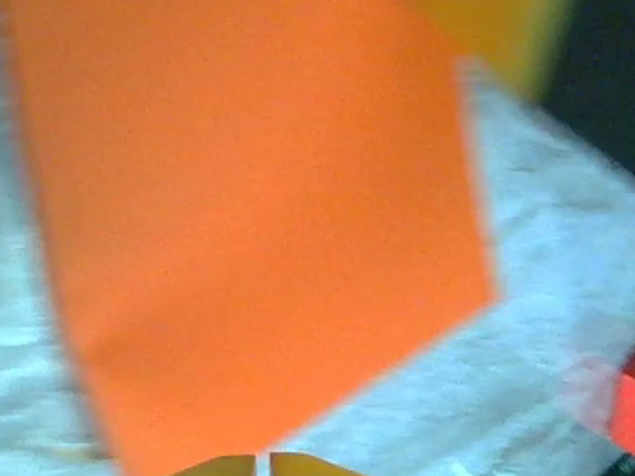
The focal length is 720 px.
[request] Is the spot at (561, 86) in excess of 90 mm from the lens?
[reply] Yes.
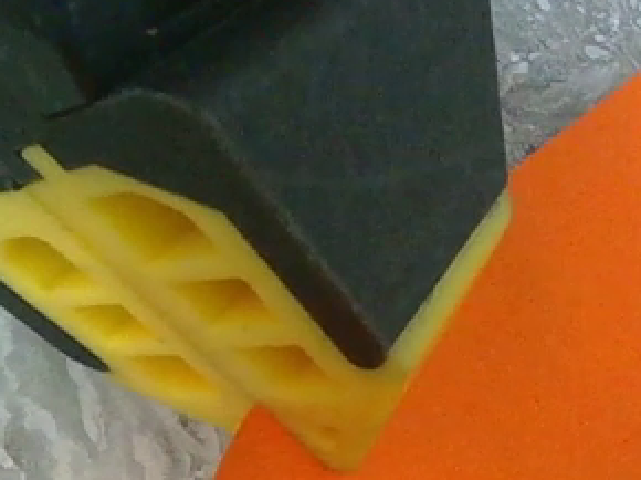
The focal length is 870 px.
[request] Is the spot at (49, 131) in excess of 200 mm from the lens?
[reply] No.
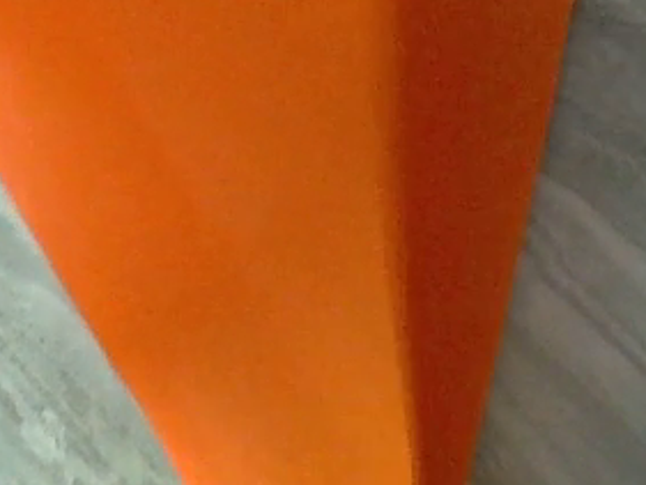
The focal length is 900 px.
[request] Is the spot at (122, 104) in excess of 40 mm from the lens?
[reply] Yes.
